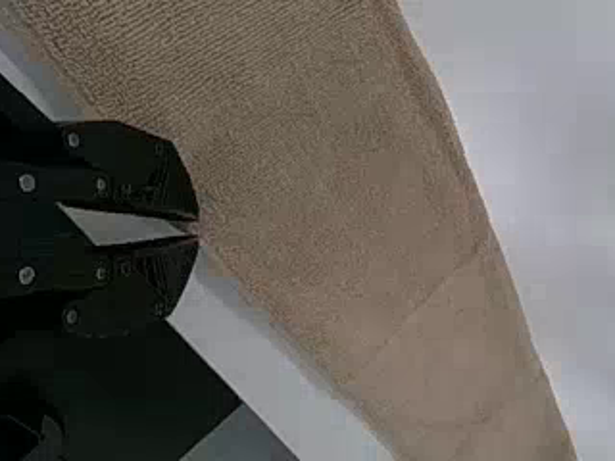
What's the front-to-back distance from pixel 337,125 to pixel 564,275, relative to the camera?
Roughly 18.2 cm.

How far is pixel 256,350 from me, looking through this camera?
Roughly 27.3 cm.

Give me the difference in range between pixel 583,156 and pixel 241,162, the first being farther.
Roughly 15.7 cm.

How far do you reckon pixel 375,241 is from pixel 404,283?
Roughly 4.7 cm.

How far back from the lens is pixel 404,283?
Roughly 30.9 cm.

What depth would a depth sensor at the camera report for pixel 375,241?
Roughly 28.6 cm.

